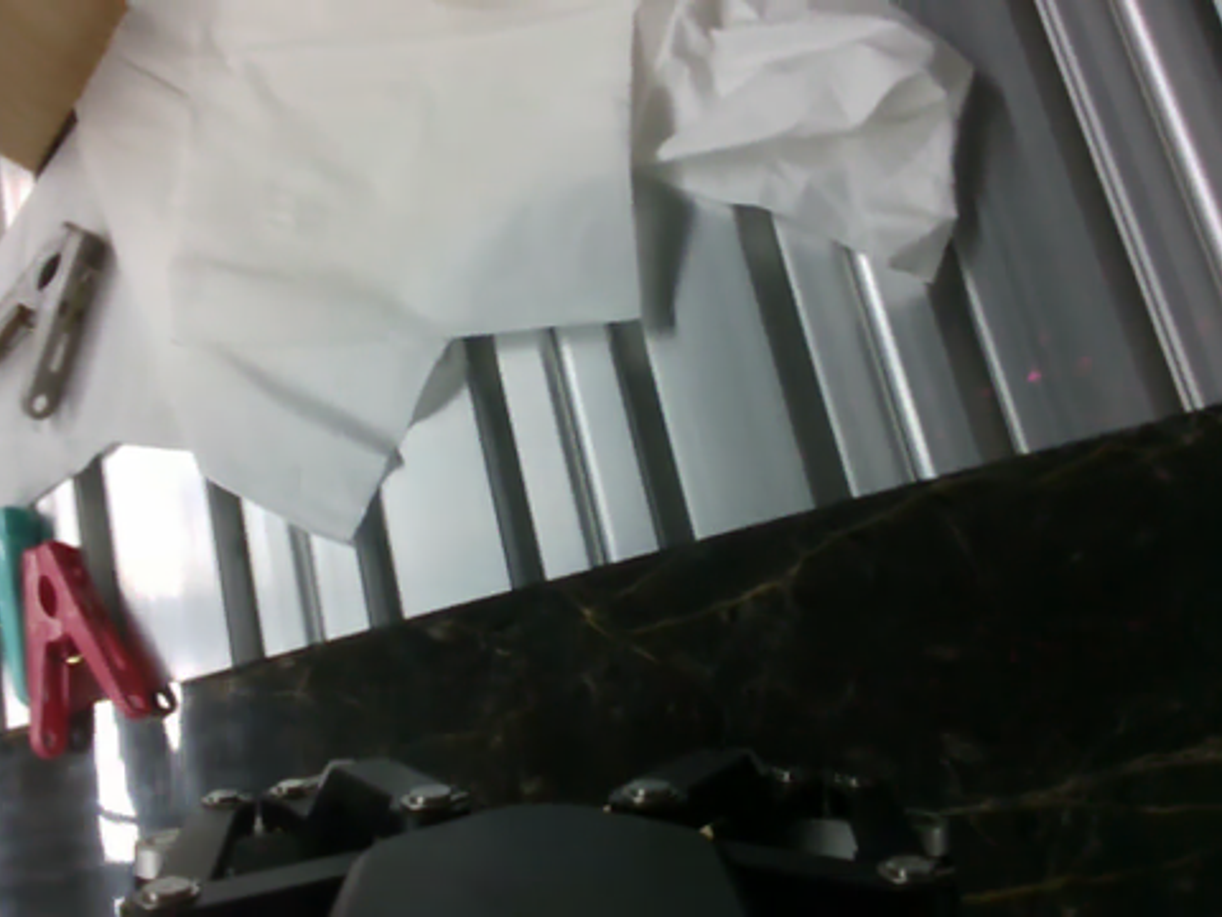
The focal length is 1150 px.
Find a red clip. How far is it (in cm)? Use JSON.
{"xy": [85, 663], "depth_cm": 31.8}
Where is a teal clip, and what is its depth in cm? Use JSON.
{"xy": [11, 526], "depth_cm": 32.2}
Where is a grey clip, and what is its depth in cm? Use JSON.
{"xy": [47, 304], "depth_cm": 32.8}
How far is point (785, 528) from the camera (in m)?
0.28
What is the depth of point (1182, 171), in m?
0.28
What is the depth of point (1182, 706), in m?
0.26
